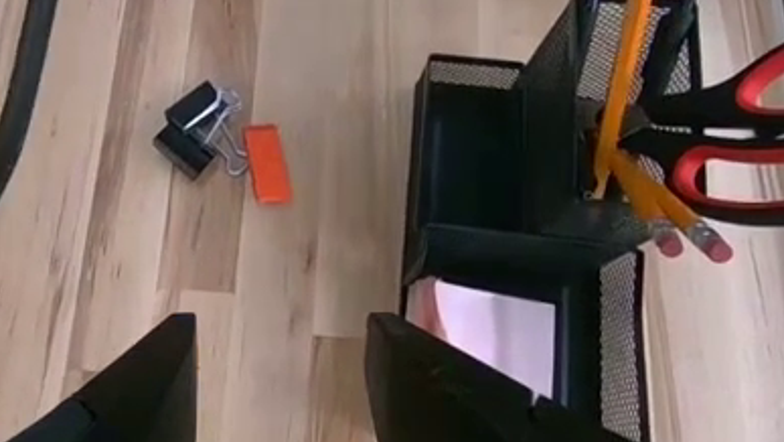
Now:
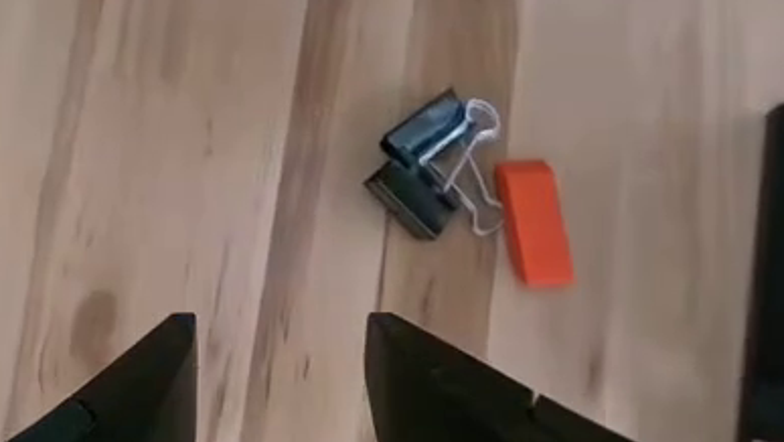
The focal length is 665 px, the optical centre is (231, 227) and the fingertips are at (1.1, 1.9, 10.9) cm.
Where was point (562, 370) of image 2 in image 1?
[288, 260]
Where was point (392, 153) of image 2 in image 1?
[170, 121]
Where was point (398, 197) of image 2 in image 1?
[177, 154]
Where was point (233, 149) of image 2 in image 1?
[70, 131]
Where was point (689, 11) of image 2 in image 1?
[366, 23]
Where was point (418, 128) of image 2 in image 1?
[189, 108]
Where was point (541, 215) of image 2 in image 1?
[271, 159]
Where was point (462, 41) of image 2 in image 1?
[221, 52]
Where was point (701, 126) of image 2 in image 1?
[375, 93]
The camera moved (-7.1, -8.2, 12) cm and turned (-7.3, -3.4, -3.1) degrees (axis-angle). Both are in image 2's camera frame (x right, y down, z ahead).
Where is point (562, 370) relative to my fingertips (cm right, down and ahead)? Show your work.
Match in image 1: (288, 260)
Lens distortion: small
With the camera's turn undone = (288, 260) rotated by (7.3, 3.4, 3.1) degrees = (329, 179)
Disparity in x = 329 - 562 = -233 px
Pixels from centre = 329 - 231 = 98 px
Depth = (focal length · move right - pixels from centre · move ahead) / disparity = (665 · (-7.1) - 98 · 12) / (-233) = (-4721.5 - 1176) / (-233) = -5897.5 / (-233) = 25.3 cm
Right of the camera = (x - centre x) · depth / focal length = (562 - 231) · 25.3 / 665 = 12.6 cm
Down from the camera = (y - centre y) · depth / focal length = (370 - 227) · 25.3 / 665 = 5.4 cm
From the fingertips = (right, down, depth) - fingertips = (12.6, 5.4, 25.3) - (1.1, 1.9, 10.9) = (11.5, 3.5, 14.4) cm
Would closing now pinch that exact spot? no
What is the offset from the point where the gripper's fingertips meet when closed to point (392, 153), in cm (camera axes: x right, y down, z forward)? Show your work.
Match in image 1: (170, 121)
Lens distortion: small
With the camera's turn undone = (170, 121) rotated by (7.3, 3.4, 3.1) degrees = (217, 30)
Disparity in x = 217 - 392 = -175 px
Pixels from centre = 217 - 231 = -14 px
Depth = (focal length · move right - pixels from centre · move ahead) / disparity = (665 · (-7.1) - (-14) · 12) / (-175) = (-4721.5 - (-168)) / (-175) = -4553.5 / (-175) = 26.0 cm
Right of the camera = (x - centre x) · depth / focal length = (392 - 231) · 26.0 / 665 = 6.3 cm
Down from the camera = (y - centre y) · depth / focal length = (153 - 227) · 26.0 / 665 = -2.9 cm
From the fingertips = (right, down, depth) - fingertips = (6.3, -2.9, 26.0) - (1.1, 1.9, 10.9) = (5.2, -4.8, 15.1) cm
Would closing now pinch that exact spot? no
